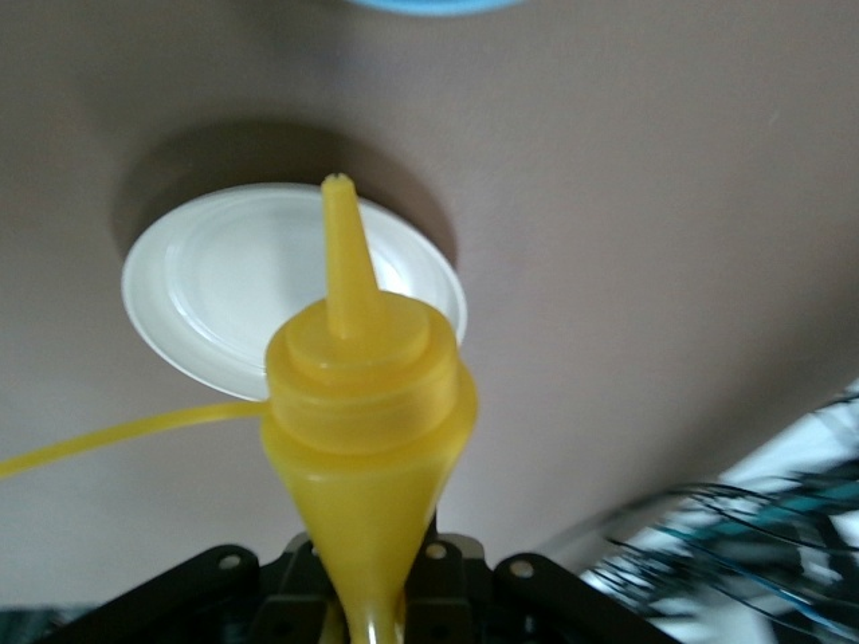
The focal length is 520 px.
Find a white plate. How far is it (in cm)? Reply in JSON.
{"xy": [231, 262], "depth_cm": 30.3}
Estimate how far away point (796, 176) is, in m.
0.284
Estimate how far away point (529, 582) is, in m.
0.104
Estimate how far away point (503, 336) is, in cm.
37.9
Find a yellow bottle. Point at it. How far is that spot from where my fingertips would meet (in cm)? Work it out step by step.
Where the fingertips would meet: at (398, 513), depth ≈ 16.4 cm
Yellow bottle: at (368, 421), depth ≈ 8.3 cm
Ahead = object depth − fingertip depth = 8.3 − 16.4 = -8.1 cm
Right of the fingertips ≈ 0.1 cm
Down from the fingertips ≈ -4.4 cm
Total distance = √(ahead² + right² + down²) = √((-8.1)² + 0.1² + (-4.4)²) = 9.2 cm
